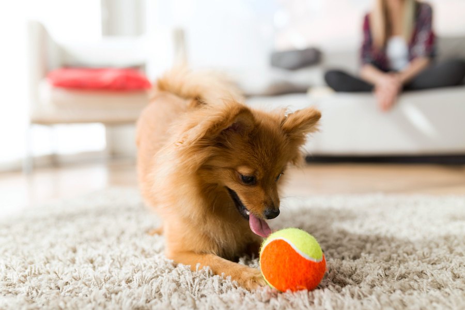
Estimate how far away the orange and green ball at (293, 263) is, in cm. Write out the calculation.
Endpoints: (259, 261), (326, 261)
Actual size ≈ 18.6 cm
Size in pixels = 326 - 259 = 67 px
Focal length ≈ 360 px
Distance = focal length * actual size / size in pixels = 360 * 18.6 / 67 = 99.9 cm
